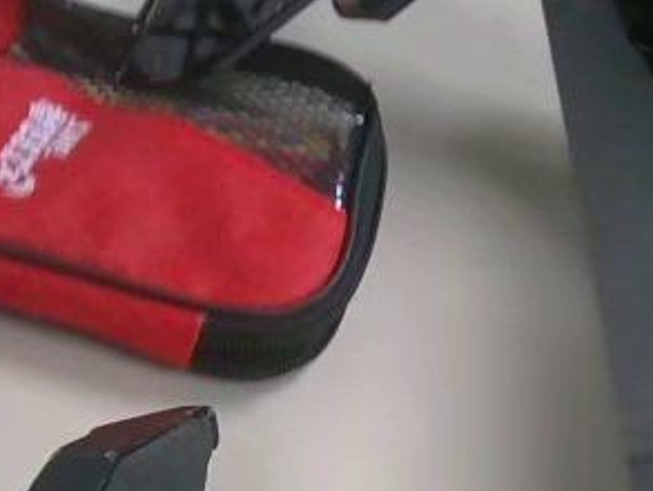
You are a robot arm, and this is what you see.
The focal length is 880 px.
What's the distance from my viewpoint to pixel 186,266 (cm)? Answer in JSON.

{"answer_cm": 21.5}

What is the Euclidean distance between pixel 562,355 and pixel 108,52 (cm)? Answer in JSON.

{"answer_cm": 15.8}

Any idea how far pixel 509,106 is from pixel 518,333 (cm)? Answer in JSON.

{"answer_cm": 12.1}

I need the actual distance from pixel 560,431 to pixel 252,355, not the on-screen one. Measure in cm. Answer in JSON.

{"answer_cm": 8.4}

What's the depth to pixel 562,355 (cm)? Answer in JSON.

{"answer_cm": 24.8}

How much more distant than pixel 252,355 is pixel 509,106 (cm)? Answer in JSON.

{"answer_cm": 12.9}

